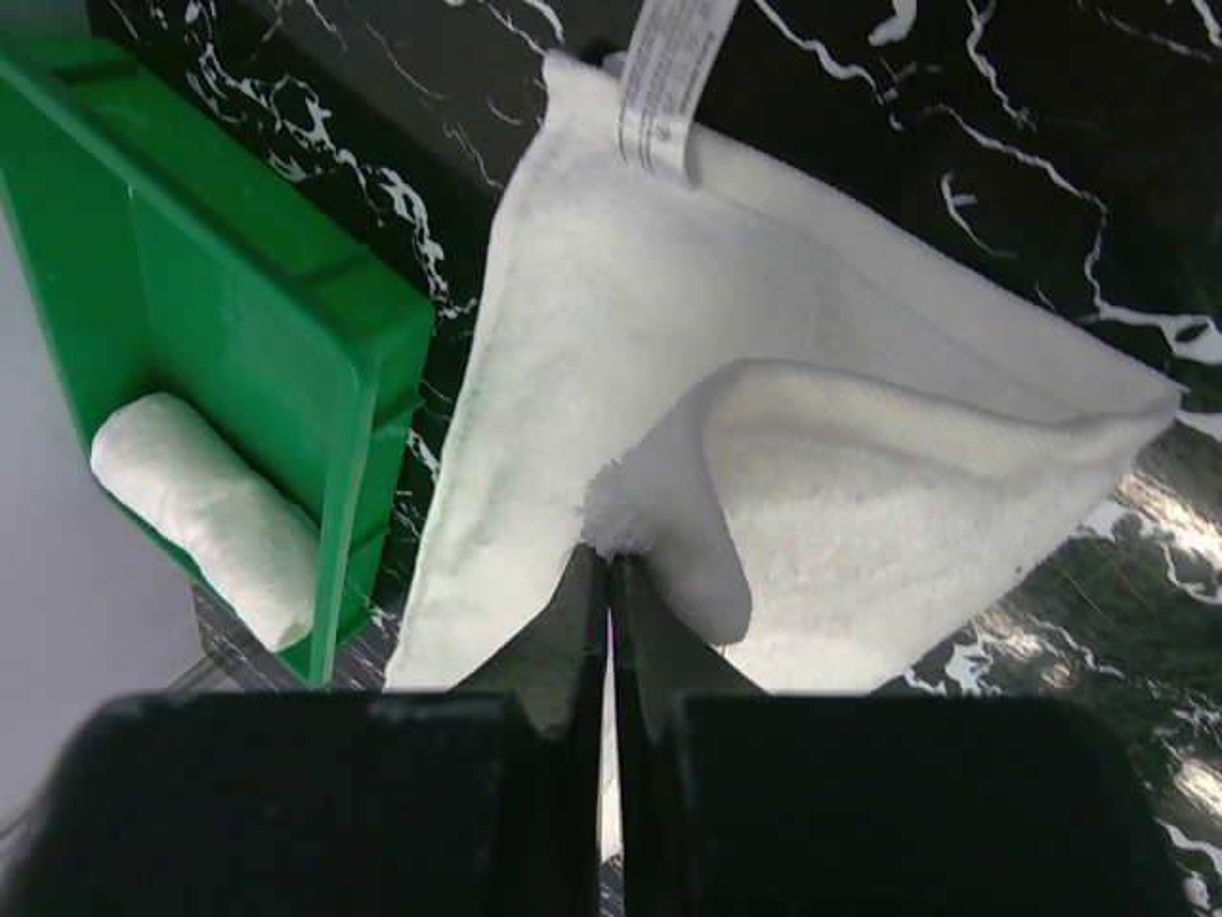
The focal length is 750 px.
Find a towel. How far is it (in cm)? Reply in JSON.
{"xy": [167, 467], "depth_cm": 49.1}
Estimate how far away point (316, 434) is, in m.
0.448
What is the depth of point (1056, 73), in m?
0.168
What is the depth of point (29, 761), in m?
0.789
